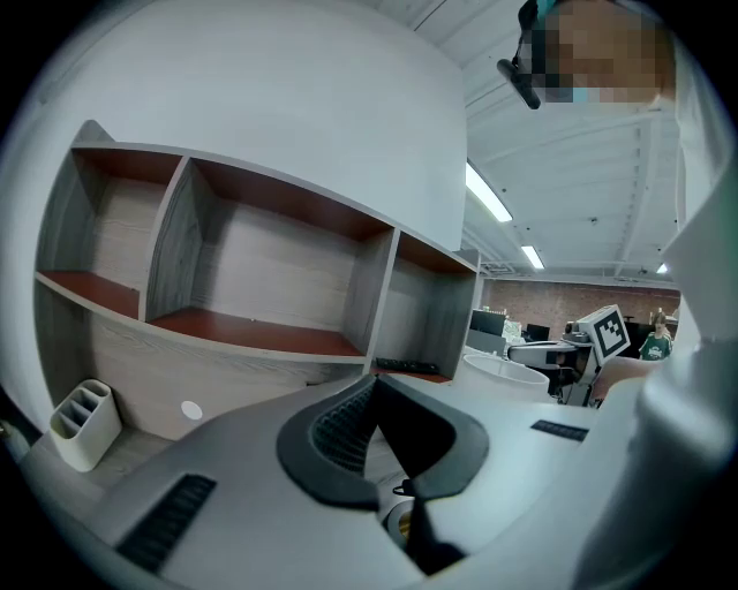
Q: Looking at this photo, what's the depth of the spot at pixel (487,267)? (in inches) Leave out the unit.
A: 174.4
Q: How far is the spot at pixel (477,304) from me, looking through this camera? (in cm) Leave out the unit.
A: 510.7
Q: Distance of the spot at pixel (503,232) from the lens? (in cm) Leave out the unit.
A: 281.2
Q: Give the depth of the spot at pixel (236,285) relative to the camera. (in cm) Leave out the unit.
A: 28.0
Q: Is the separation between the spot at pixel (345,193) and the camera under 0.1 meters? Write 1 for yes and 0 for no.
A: 0
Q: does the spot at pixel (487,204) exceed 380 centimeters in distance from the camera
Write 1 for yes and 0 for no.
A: 0
